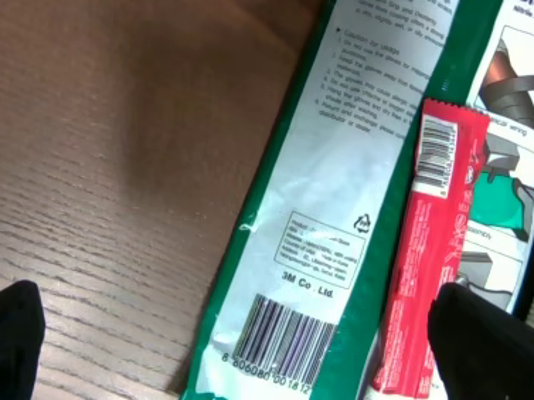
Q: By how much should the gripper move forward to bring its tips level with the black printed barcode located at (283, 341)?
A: 6.5 cm.
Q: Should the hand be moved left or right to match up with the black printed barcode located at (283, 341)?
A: Right, I think.
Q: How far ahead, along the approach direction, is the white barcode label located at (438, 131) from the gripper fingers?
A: Looks like 10.7 cm.
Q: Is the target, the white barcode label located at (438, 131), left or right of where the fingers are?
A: Confirmed: right.
